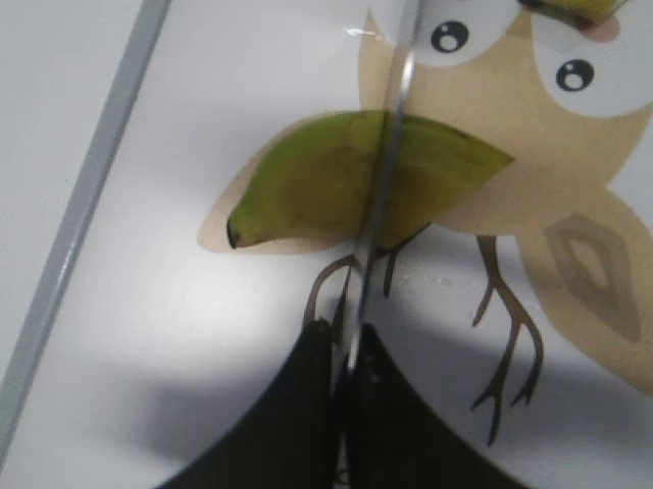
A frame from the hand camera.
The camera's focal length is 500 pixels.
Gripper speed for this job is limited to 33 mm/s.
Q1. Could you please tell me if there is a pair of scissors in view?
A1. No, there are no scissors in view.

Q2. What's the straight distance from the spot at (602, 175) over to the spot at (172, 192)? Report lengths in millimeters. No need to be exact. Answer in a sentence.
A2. The Euclidean distance from the spot at (602, 175) to the spot at (172, 192) measures 125mm.

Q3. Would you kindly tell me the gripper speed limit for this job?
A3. The gripper speed limit is 33 mm/s.

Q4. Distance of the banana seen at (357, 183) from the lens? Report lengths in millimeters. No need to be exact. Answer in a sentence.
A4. The camera's distance to the banana seen at (357, 183) comes out to 141mm.

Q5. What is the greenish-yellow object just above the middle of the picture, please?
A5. A banana

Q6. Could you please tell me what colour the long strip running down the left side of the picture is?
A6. Grey

